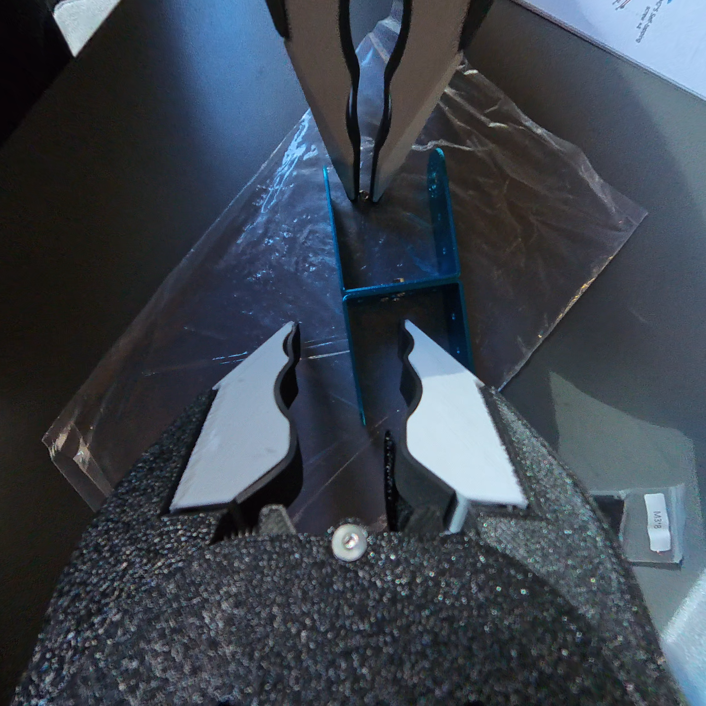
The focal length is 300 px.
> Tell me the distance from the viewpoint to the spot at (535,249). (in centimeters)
about 16.2 cm
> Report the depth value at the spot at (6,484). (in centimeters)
about 16.0 cm
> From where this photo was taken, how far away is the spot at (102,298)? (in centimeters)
about 16.0 cm
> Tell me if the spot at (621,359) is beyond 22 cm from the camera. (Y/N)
N
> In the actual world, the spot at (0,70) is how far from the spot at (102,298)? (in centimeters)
about 12.0 cm
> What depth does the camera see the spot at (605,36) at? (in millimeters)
about 159 mm
